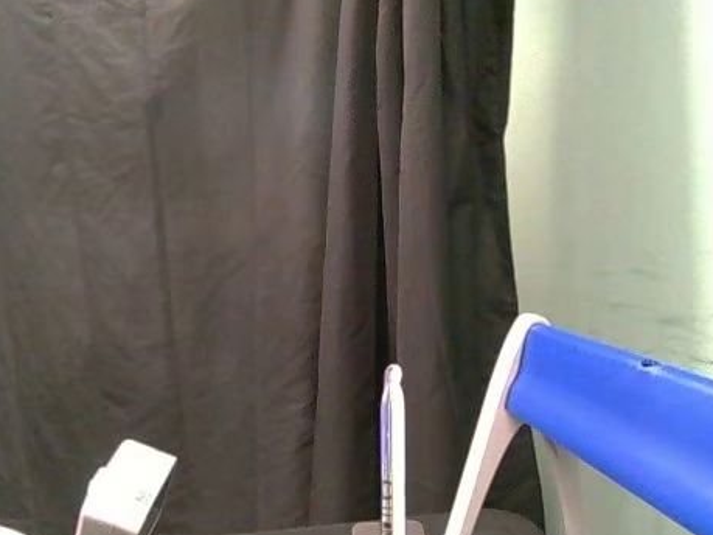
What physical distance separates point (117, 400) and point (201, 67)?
26.45 inches

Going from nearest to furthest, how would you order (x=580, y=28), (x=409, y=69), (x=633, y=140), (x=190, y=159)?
(x=409, y=69)
(x=633, y=140)
(x=580, y=28)
(x=190, y=159)

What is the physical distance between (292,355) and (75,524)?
0.654 metres

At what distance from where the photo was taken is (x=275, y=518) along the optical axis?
3.549ft

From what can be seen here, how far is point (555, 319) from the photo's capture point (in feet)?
3.809

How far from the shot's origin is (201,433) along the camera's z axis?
118.8 centimetres

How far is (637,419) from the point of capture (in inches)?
12.71

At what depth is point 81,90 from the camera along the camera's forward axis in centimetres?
120.0

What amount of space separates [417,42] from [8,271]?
95.2cm

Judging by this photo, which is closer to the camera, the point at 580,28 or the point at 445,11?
the point at 445,11

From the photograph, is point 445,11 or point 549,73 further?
point 549,73

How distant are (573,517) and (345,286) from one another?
551mm

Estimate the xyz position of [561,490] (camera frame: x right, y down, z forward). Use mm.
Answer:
(171, 186, 496)

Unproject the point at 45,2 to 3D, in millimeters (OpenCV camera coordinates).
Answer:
(-597, -507, 1207)

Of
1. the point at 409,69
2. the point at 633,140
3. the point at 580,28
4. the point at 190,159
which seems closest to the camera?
the point at 409,69

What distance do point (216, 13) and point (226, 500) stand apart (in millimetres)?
924

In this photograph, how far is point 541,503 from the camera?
1088mm

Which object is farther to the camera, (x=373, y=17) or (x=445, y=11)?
(x=373, y=17)

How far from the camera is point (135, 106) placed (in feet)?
3.876

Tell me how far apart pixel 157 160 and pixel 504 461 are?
85.1cm

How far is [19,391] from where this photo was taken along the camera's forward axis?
1265mm

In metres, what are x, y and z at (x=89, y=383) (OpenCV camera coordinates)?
(-0.549, 0.238, 1.232)

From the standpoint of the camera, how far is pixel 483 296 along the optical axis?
97.6 cm
